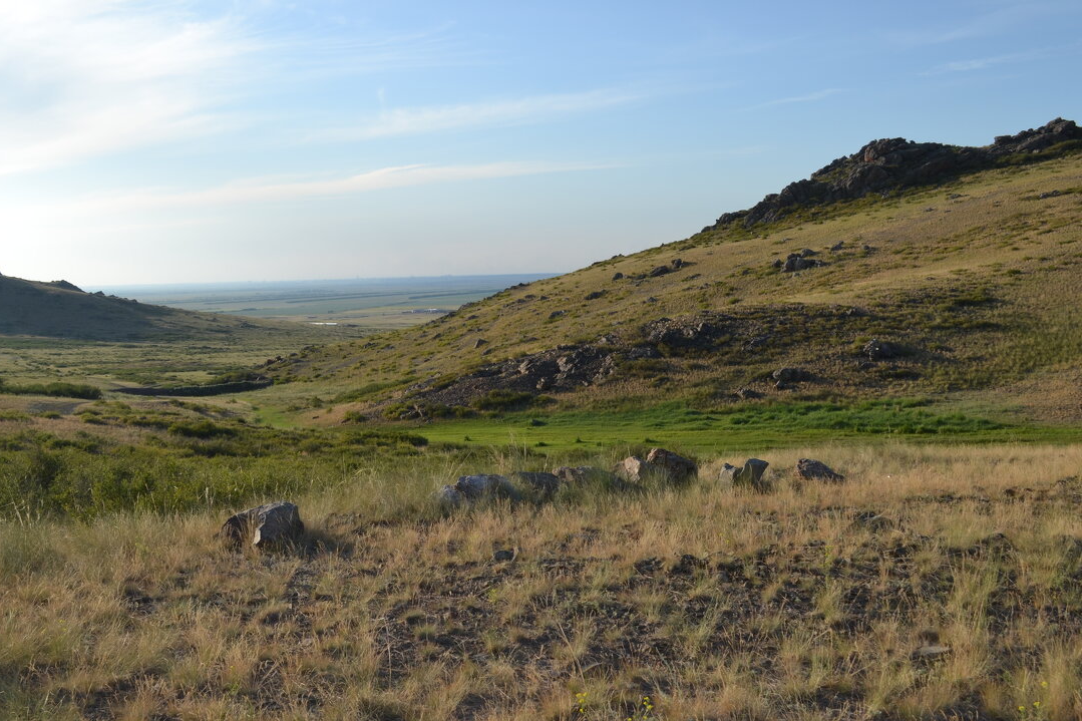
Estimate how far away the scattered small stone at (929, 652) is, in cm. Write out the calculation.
Edges: (912, 653), (951, 650)
Physical span ≈ 32.9 cm
Apparent span = √((951 − 912)² + (653 − 650)²) = 39 px
Focal length ≈ 690 px
Distance from the camera = focal length × physical span ÷ apparent span = 690 × 32.9 ÷ 39 = 582.1 cm
